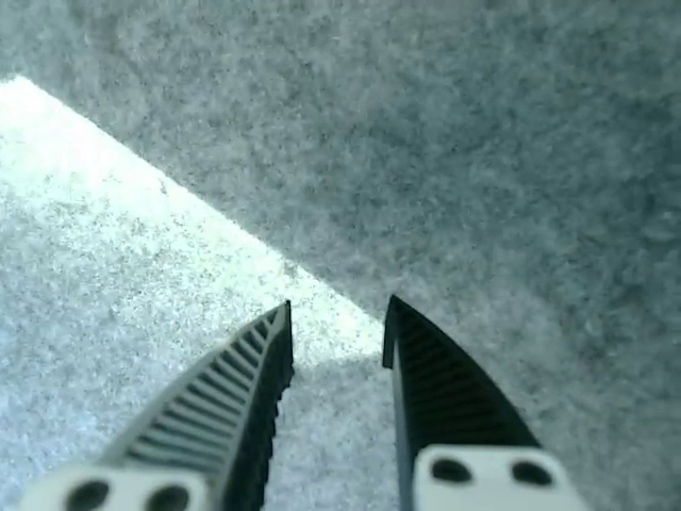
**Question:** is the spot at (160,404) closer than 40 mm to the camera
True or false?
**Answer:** false

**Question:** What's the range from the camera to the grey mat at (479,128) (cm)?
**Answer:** around 14.4 cm

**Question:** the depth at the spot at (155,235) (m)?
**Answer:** around 0.168 m

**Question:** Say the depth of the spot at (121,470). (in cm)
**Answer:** around 7.6 cm

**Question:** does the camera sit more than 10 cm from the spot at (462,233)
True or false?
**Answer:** true

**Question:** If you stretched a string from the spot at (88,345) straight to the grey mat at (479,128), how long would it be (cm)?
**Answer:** around 16.1 cm

